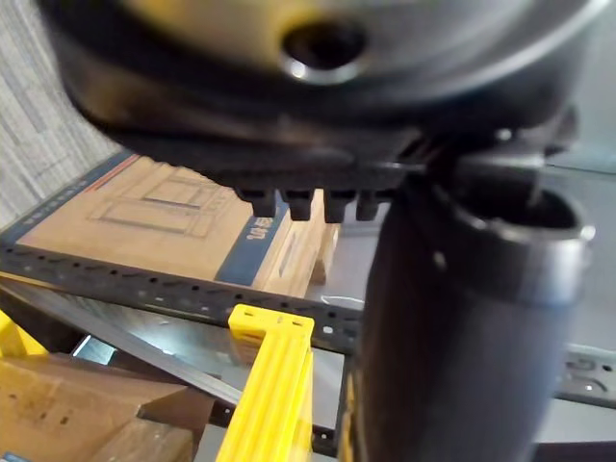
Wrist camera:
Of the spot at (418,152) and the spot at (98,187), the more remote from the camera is the spot at (98,187).
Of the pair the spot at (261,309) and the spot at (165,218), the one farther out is the spot at (165,218).
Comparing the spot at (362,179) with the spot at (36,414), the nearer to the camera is the spot at (362,179).
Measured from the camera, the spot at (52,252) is 17.0 inches away.
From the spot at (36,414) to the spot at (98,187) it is 22.6 inches.
